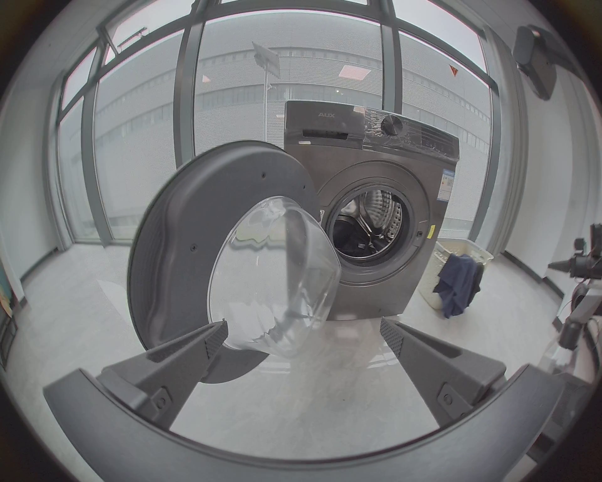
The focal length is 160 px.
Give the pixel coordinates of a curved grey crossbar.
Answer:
(282,463)

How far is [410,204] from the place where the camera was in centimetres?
46.6

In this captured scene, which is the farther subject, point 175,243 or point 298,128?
point 298,128

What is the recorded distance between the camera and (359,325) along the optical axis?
688 mm

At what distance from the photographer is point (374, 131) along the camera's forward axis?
14.24 inches

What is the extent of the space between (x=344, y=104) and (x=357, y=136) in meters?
0.095

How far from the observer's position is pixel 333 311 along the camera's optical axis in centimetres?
67.2

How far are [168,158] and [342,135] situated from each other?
120.3 centimetres

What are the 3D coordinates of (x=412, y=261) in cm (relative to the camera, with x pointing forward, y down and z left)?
(55.8, 8.4, -43.7)

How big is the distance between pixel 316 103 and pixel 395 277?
2.151 feet

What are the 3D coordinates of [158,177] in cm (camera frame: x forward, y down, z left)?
(93.4, -47.7, 107.6)

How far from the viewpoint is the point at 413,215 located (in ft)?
1.575

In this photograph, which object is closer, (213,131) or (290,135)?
(290,135)

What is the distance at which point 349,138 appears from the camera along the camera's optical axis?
377 millimetres

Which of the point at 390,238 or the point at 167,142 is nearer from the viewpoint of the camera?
the point at 390,238

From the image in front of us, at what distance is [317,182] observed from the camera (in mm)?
438

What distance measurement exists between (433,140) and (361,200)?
408 mm

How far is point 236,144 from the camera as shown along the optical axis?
0.176 m
